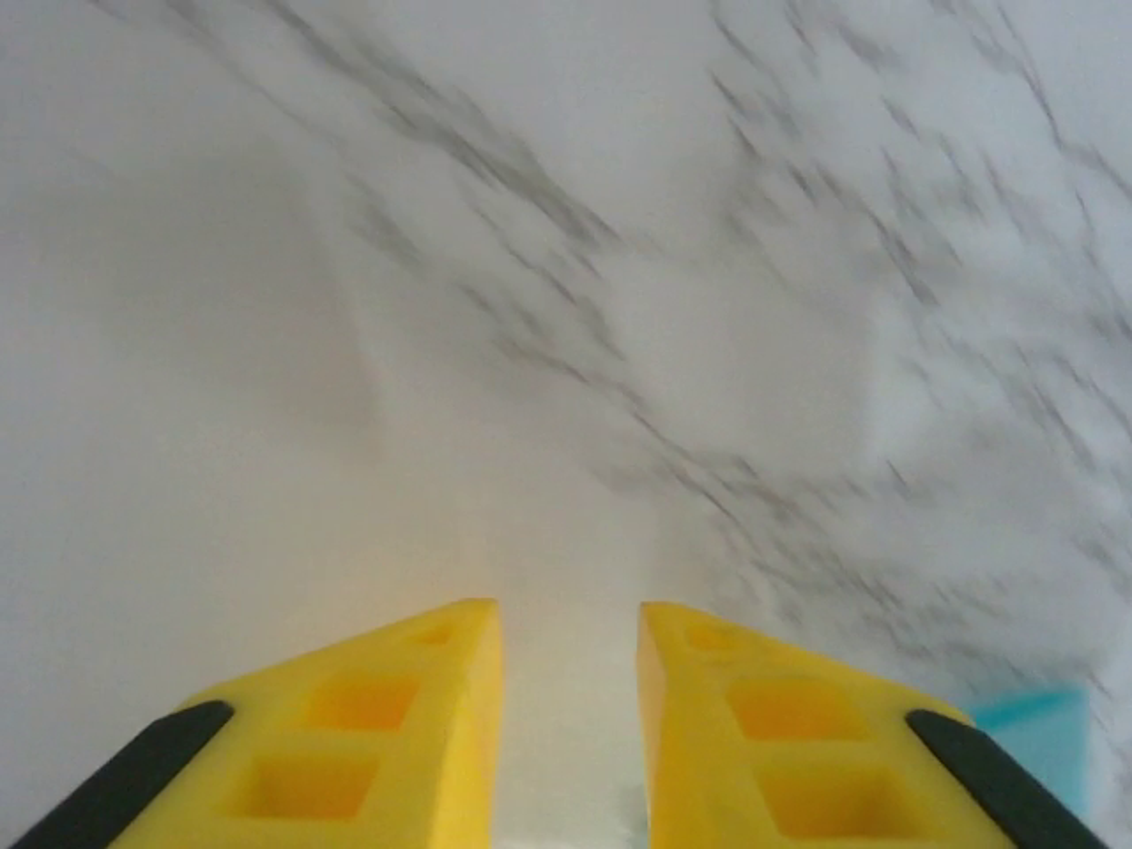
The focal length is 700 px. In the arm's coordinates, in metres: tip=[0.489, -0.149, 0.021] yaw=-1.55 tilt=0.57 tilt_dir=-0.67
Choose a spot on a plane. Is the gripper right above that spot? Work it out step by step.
Plane: pixel (1040, 722)
Spot straight below the gripper: (550, 616)
Error right in the image ~ 0.106 m
Error up in the image ~ -0.036 m
Image right, in the arm's axes = (cos(yaw), sin(yaw)) = (cos(-1.55), sin(-1.55)) = (0.021, -1.000)
Image up, in the arm's axes = (-sin(yaw), cos(yaw)) = (1.000, 0.021)
Move = error right * image right + error up * image up = 0.106 * (0.021, -1.000) + (-0.036) * (1.000, 0.021) = (-0.034, -0.107) m
Target = tip + move = (0.489, -0.149) + (-0.034, -0.107) = (0.455, -0.256) m
Length of the move = sqrt((-0.034)**2 + (-0.107)**2) = 0.112 m
Lined up (within 0.02 m)? 0.112 >= 0.02, so no
